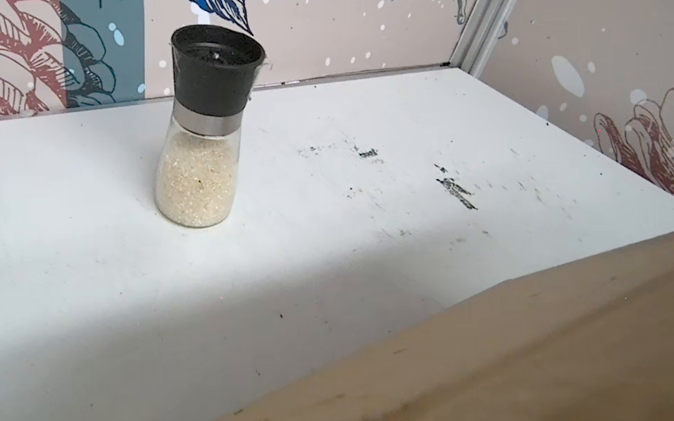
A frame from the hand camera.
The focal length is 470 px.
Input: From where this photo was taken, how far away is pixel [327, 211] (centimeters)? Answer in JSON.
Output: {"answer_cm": 42.3}
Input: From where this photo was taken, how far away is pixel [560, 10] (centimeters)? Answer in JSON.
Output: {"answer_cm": 76.5}
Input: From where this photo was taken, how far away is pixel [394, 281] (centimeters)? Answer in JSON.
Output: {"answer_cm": 38.6}
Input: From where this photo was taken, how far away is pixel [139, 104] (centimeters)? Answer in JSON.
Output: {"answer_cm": 49.8}
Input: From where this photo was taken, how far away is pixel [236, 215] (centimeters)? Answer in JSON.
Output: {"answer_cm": 37.9}
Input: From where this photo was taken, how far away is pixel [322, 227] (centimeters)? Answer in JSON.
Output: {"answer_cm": 40.3}
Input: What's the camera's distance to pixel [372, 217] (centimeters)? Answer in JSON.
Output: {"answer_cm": 43.8}
